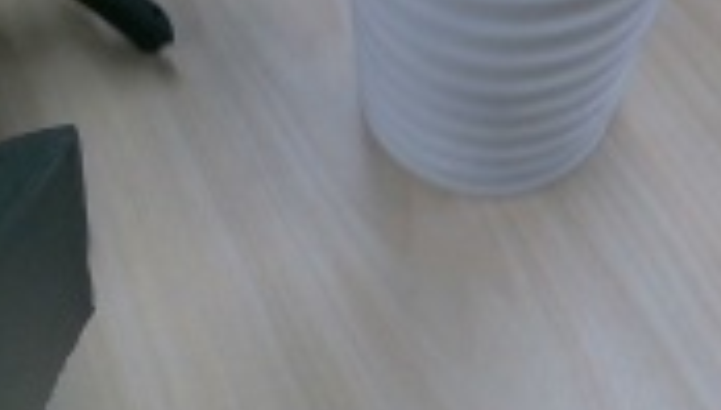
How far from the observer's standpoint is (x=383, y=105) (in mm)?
279

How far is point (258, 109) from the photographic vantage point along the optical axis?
317 millimetres

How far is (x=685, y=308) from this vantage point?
0.279 meters

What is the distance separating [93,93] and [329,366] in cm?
13.3

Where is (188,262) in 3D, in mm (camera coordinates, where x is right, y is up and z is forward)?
(-56, -18, 295)

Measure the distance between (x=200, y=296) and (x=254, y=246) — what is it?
0.023 meters

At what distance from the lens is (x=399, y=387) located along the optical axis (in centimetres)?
27.6

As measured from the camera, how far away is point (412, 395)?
0.900 ft

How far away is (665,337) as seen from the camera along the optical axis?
10.89 inches

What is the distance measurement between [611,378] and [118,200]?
0.168 meters

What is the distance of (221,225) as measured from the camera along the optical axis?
0.300 m

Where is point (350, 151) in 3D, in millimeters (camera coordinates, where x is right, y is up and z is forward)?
(-4, 19, 308)

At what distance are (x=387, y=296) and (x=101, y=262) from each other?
95 mm

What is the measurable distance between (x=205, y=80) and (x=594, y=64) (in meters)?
0.145

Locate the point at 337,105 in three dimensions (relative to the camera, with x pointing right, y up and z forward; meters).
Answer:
(-0.008, 0.035, 0.315)

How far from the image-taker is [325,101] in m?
0.316

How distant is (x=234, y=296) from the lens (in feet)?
0.952

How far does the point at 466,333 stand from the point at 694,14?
0.474ft
